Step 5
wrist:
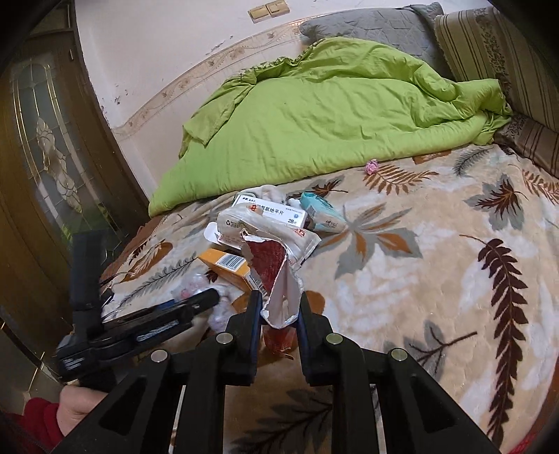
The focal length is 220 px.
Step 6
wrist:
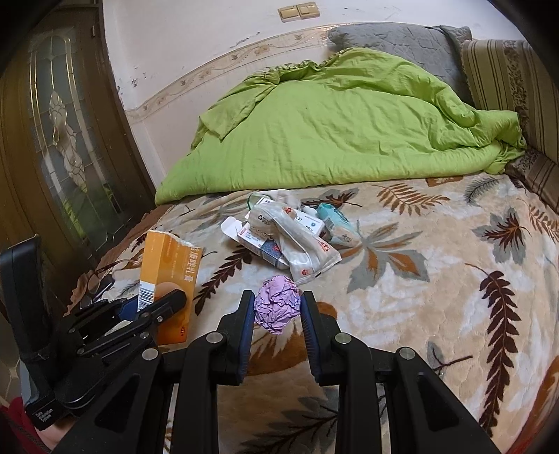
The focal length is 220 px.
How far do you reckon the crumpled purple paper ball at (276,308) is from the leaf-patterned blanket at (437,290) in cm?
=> 20.0
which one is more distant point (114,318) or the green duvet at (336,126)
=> green duvet at (336,126)
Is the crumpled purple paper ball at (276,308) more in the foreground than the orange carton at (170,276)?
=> yes
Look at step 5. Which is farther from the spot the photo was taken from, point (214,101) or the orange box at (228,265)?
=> point (214,101)
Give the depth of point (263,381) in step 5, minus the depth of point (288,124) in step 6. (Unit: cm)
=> -39.5
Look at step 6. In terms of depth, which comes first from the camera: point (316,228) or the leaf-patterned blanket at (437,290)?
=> leaf-patterned blanket at (437,290)
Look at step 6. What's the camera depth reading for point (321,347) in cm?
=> 7.8
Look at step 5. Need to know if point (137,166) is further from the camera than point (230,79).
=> yes
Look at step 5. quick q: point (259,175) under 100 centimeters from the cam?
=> yes
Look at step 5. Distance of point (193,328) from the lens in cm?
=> 23.6
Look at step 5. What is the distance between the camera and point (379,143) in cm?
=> 43.0
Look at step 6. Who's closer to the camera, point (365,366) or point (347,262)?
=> point (365,366)
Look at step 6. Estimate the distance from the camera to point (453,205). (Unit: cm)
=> 30.4
